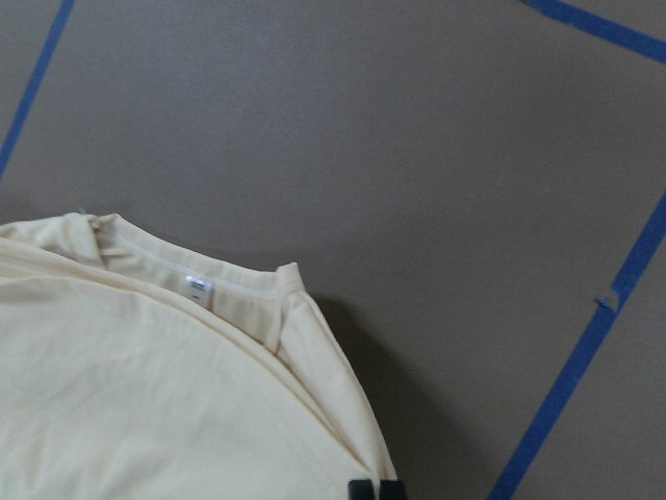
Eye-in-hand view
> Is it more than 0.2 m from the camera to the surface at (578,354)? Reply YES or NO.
YES
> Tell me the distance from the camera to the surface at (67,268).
about 0.318 m
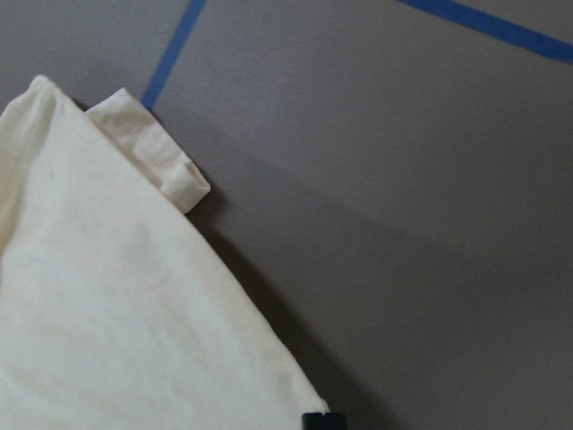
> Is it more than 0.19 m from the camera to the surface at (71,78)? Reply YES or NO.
YES
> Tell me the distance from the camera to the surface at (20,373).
about 0.252 m
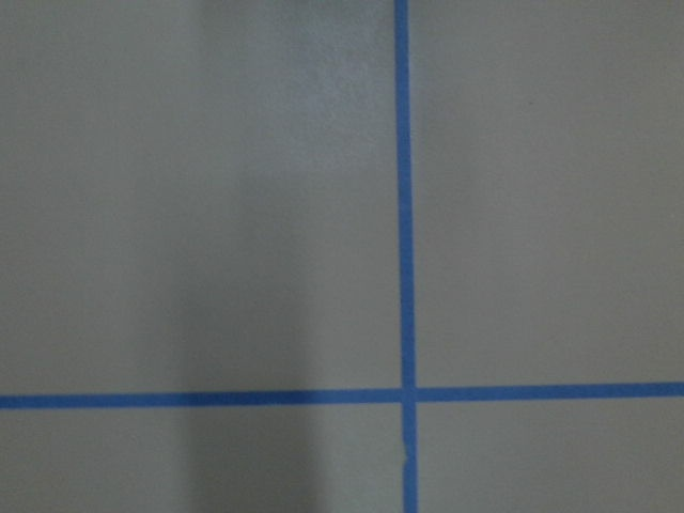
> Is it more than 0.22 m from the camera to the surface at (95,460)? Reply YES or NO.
YES
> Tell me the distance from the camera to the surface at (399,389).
about 0.340 m
